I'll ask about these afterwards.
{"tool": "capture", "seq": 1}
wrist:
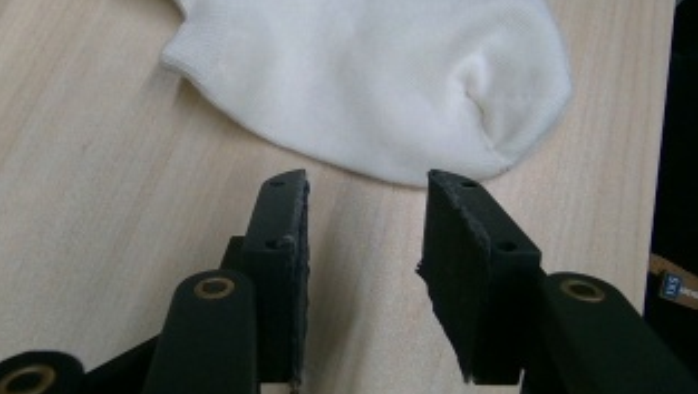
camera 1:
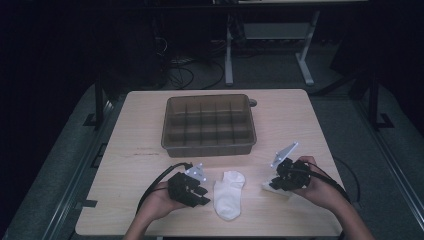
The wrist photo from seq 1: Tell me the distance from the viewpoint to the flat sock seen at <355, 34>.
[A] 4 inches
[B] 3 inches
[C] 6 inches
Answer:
C
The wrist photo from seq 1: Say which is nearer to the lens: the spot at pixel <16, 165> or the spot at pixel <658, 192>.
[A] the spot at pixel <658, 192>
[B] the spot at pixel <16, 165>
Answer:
B
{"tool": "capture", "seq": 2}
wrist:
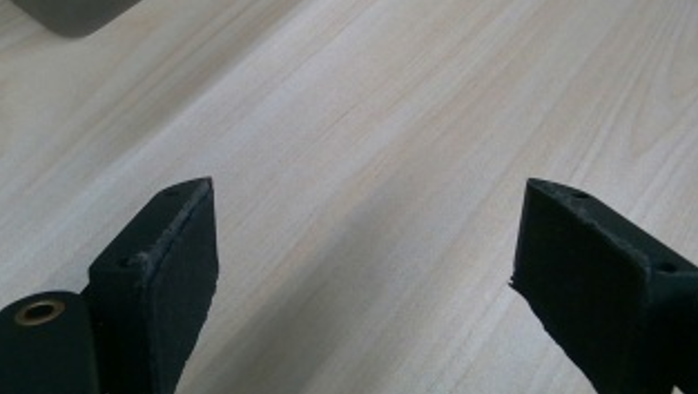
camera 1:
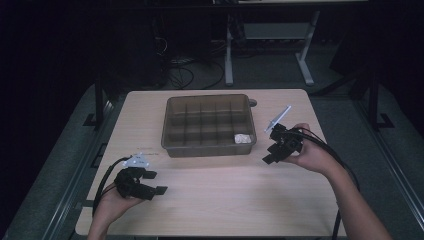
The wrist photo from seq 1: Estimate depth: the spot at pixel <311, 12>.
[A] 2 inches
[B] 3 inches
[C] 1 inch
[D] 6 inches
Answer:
D
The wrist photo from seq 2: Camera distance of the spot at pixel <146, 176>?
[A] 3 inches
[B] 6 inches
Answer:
B
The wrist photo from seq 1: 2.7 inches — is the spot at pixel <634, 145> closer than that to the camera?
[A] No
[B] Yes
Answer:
A
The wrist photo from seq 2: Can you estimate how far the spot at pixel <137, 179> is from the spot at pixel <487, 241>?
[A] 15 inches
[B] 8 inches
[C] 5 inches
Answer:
C
